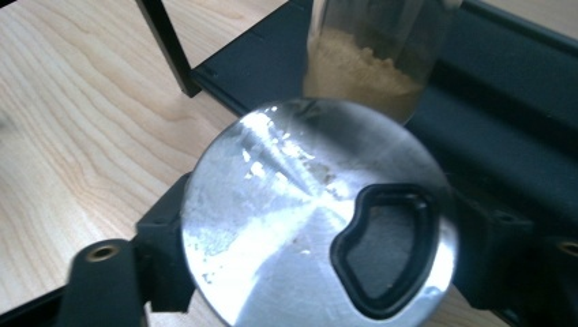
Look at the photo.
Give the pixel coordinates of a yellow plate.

no yellow plate visible

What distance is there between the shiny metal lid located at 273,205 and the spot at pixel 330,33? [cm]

8.6 cm

